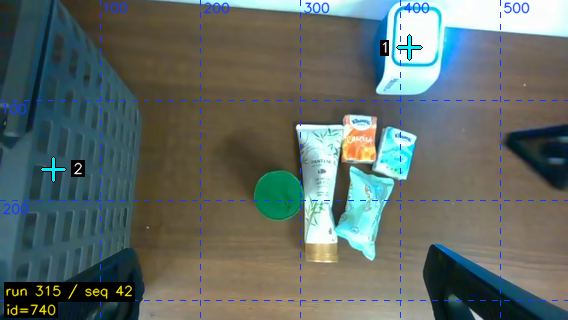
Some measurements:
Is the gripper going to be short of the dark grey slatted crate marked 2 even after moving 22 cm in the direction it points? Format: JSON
{"answer": false}
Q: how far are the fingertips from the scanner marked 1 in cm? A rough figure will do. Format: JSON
{"answer_cm": 44}
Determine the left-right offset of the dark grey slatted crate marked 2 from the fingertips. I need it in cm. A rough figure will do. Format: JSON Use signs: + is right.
{"right_cm": -20}
